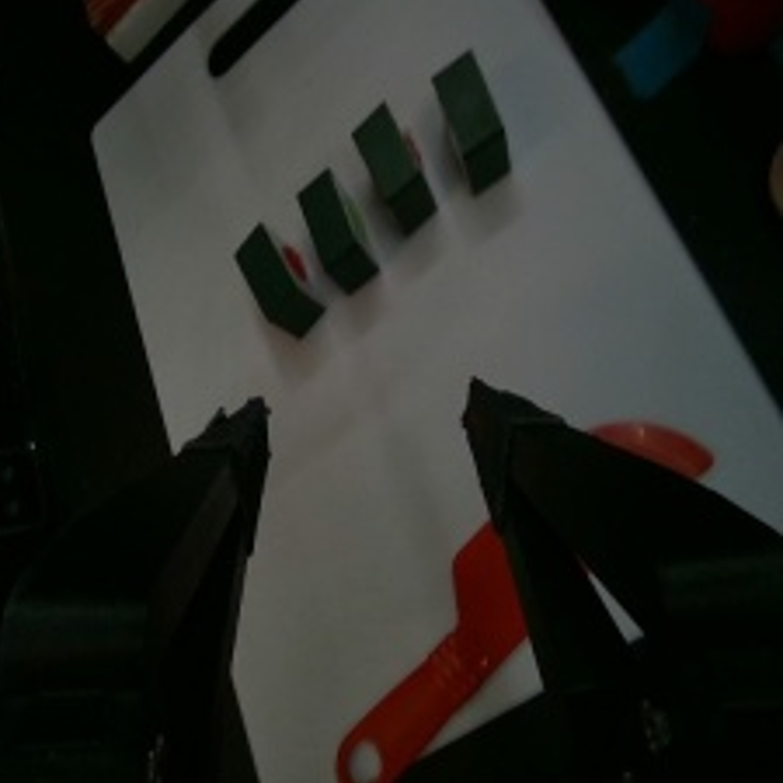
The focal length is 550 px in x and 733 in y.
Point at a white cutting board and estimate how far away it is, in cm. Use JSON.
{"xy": [568, 287], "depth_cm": 25.7}
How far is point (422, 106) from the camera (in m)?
0.303
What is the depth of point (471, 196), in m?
0.284
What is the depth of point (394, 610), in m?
0.267
